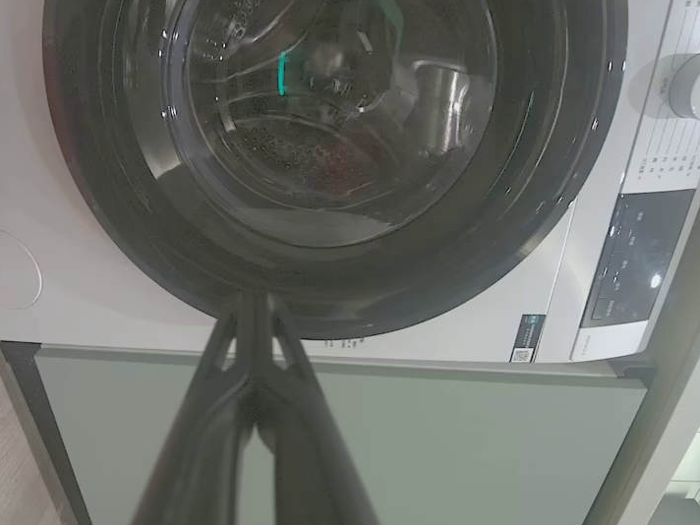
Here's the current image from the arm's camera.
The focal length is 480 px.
Tell me if pixel column 562, row 457 is nearer to the camera than 30 cm. (Y/N) N
How far does the camera sit from the door at column 328, row 104 in cm? 49.3 cm
What's the depth to pixel column 435, row 121 in cm? 48.0 cm
For this image, determine the depth of pixel column 71, row 354. In cm, please. 62.1 cm
Work out how far pixel column 85, row 310 is from the camera's viewpoint. In cm, please. 56.5 cm
